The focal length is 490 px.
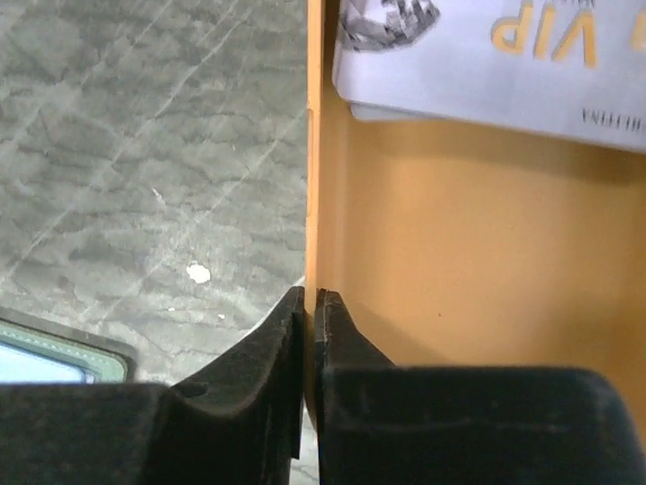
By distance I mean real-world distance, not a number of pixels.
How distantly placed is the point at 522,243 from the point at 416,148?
47 mm

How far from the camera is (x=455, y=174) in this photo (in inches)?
6.11

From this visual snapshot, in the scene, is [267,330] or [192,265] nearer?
[267,330]

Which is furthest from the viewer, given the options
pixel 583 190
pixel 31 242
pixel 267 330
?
pixel 31 242

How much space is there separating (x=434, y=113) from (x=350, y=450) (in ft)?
0.360

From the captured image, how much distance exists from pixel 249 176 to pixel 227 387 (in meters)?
0.098

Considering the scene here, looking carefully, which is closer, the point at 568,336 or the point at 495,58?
the point at 495,58

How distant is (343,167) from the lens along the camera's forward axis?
154mm

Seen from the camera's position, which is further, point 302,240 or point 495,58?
point 302,240

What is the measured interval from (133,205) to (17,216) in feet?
0.142

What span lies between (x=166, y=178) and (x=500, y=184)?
0.110 meters

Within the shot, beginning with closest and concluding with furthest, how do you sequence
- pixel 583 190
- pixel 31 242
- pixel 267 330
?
pixel 267 330 → pixel 583 190 → pixel 31 242

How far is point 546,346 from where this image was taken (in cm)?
16.5

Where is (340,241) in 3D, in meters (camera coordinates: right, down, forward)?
(0.006, 0.000, 0.160)

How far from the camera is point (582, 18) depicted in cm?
11.7

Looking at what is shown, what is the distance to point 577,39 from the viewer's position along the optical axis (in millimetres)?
118

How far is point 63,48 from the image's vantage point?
158 millimetres

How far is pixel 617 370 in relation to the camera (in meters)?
0.154

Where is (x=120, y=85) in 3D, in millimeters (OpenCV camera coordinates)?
(-66, -51, 159)

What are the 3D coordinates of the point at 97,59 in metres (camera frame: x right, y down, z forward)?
(-0.072, -0.059, 0.158)

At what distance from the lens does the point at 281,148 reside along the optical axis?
16.0 cm

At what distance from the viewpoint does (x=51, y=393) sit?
0.110 feet

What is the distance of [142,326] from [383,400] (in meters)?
0.165
